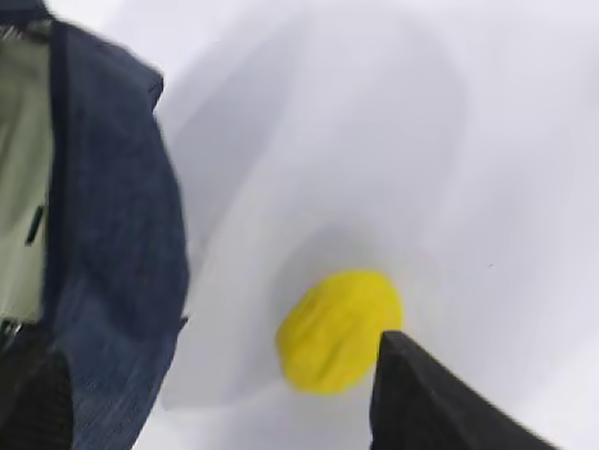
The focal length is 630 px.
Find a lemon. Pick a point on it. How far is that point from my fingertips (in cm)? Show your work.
Where the fingertips would meet: pixel (216, 376), depth ≈ 12.1 cm
Lemon: pixel (338, 332), depth ≈ 33.4 cm
Ahead = object depth - fingertip depth = 33.4 - 12.1 = 21.3 cm
Right of the fingertips ≈ 6.3 cm
Down from the fingertips ≈ 2.1 cm
Distance = √(ahead² + right² + down²) = √(21.3² + 6.3² + 2.1²) = 22.3 cm
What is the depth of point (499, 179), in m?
0.318
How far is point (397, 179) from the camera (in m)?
0.340
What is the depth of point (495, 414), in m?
0.087
